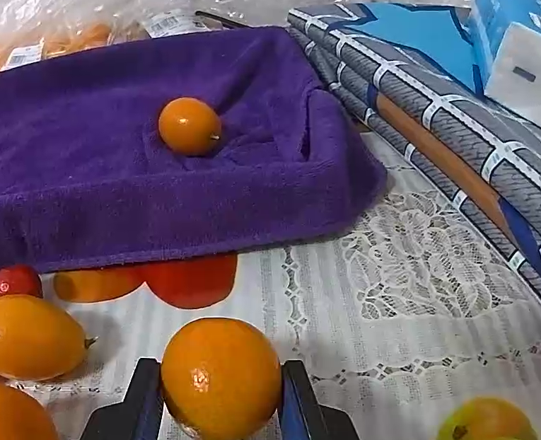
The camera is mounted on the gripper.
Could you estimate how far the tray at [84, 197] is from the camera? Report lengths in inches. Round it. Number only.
6
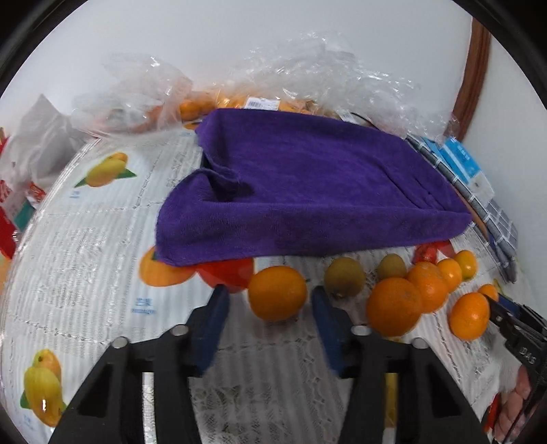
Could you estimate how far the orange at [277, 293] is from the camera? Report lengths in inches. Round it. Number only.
4
